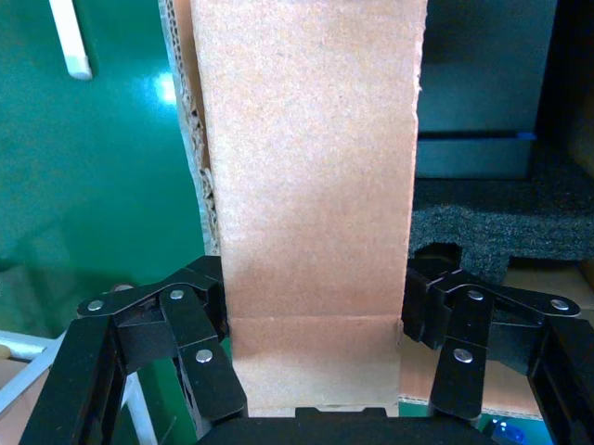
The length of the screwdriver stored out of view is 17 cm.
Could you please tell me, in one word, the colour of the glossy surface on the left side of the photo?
Green
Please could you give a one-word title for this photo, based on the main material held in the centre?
Cardboard
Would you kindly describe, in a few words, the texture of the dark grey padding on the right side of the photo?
Rough, speckled foam-like texture
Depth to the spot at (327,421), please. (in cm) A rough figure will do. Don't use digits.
Seven centimetres.
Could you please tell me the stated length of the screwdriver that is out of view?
17 cm
